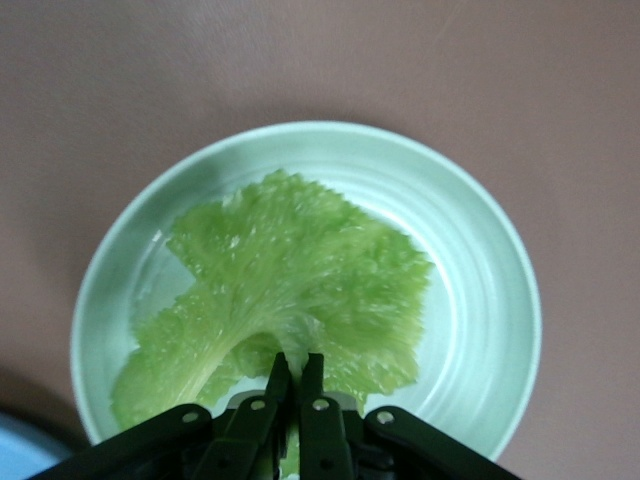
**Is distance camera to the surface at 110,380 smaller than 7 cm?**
no

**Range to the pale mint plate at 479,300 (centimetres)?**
It's roughly 17.3 cm from the lens.

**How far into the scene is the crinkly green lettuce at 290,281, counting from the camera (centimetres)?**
Roughly 15.1 cm from the viewpoint.

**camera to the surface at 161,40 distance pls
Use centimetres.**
Approximately 15.8 cm.

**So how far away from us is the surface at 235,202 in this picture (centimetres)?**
I'd estimate 15.5 cm.

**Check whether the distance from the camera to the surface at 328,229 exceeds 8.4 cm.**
yes

